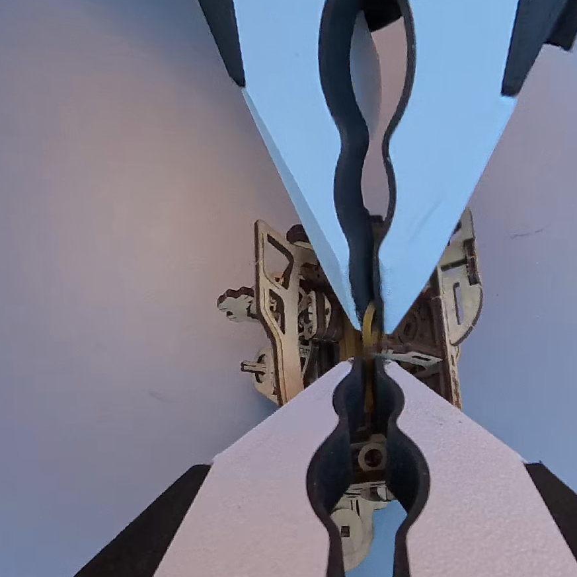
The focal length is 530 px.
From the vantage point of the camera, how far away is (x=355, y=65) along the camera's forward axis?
15.1cm

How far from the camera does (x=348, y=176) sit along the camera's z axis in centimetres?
13.6

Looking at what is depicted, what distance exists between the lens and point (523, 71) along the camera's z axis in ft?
0.356

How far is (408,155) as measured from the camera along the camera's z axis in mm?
122

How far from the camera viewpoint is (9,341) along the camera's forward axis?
0.719 ft

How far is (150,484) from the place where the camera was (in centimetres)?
19.3

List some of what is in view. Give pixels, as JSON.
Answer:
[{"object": "thin yellow rubber band", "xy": [369, 334]}]

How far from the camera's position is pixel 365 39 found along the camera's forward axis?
15.8cm
